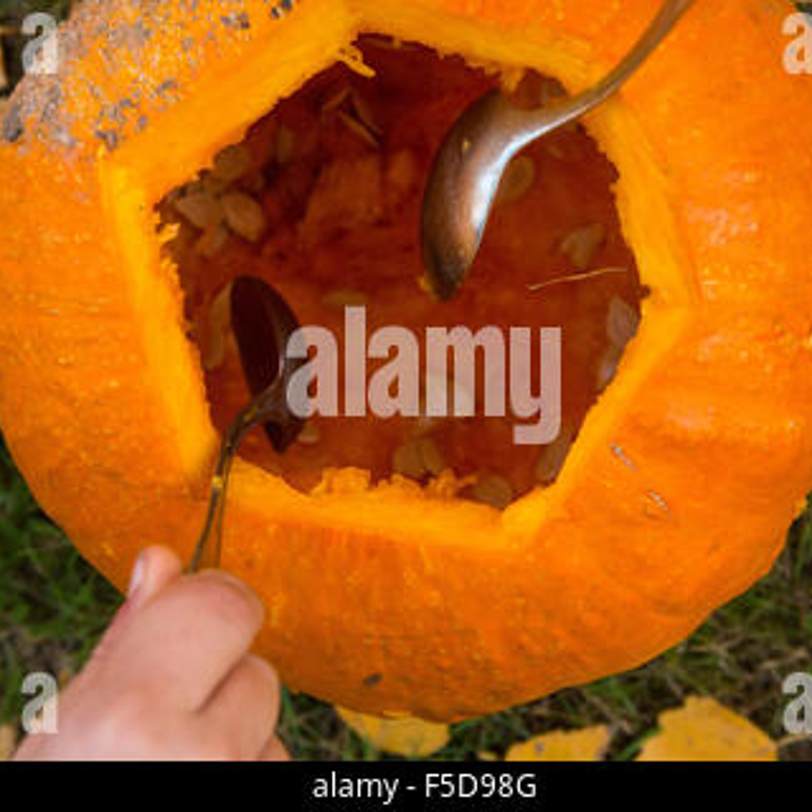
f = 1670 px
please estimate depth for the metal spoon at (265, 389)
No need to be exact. Around 0.55 meters.
